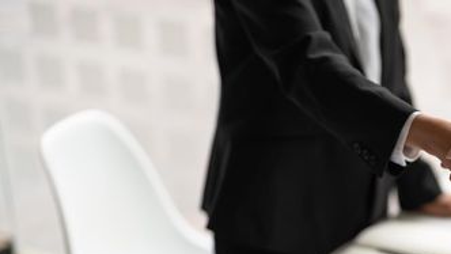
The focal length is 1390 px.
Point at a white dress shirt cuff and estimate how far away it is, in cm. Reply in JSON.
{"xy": [401, 146], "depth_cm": 188.3}
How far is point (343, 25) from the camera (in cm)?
202.2
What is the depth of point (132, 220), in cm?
250.5
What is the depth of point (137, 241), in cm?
250.5
